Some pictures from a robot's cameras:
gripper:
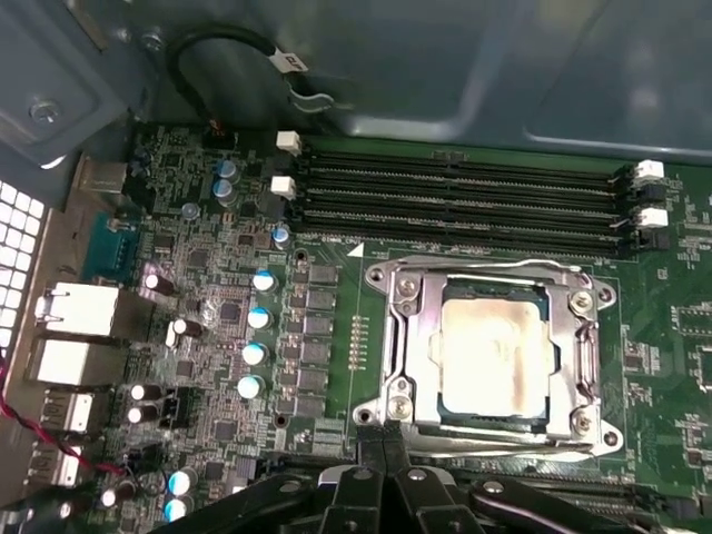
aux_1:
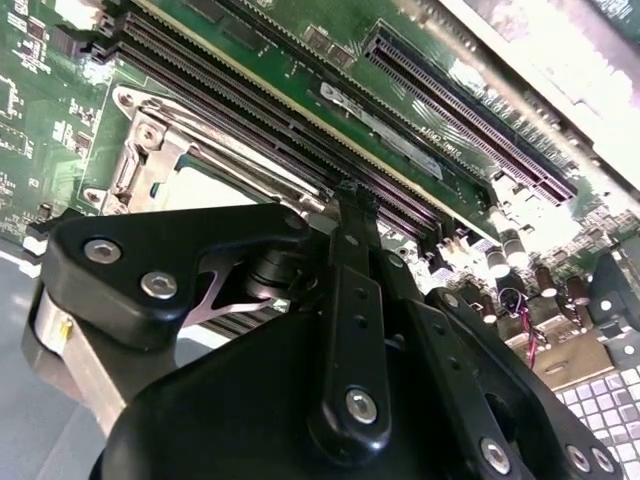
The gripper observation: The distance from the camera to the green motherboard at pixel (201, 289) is 0.18 meters.
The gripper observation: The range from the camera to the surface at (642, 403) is 0.17 meters.
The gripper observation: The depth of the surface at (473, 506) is 0.10 meters.
